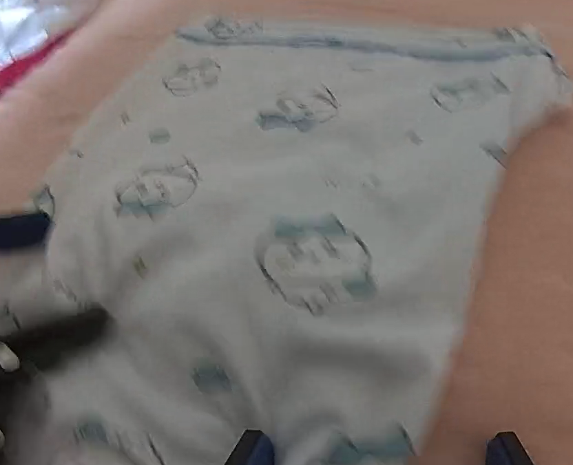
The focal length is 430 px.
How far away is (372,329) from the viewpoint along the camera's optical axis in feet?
0.411

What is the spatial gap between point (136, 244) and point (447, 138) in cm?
13.6

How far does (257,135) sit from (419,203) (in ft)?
0.267

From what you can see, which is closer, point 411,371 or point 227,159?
point 411,371

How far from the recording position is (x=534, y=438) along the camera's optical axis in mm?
112

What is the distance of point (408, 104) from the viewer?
0.636 ft

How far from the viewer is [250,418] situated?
120 millimetres

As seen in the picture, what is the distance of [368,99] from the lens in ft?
0.658

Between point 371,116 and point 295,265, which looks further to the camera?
point 371,116

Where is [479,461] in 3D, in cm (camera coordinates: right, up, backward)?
(6.1, -7.3, -11.3)

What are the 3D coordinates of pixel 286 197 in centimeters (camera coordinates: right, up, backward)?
(0.0, 1.3, -16.3)

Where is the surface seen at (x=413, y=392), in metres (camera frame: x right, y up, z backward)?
(0.036, -0.046, -0.113)

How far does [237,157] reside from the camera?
0.605 feet

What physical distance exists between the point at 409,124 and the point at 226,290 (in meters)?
0.109

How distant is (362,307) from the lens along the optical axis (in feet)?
0.429

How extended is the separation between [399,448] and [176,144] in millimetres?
164

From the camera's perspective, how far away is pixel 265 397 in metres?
0.122

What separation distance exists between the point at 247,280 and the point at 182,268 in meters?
0.027

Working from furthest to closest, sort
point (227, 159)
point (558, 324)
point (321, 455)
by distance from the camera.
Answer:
1. point (227, 159)
2. point (558, 324)
3. point (321, 455)

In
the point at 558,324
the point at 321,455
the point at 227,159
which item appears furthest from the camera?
the point at 227,159

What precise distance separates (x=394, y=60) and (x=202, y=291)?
0.536 feet

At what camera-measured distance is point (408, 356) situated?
0.118 metres

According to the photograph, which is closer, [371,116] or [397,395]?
[397,395]
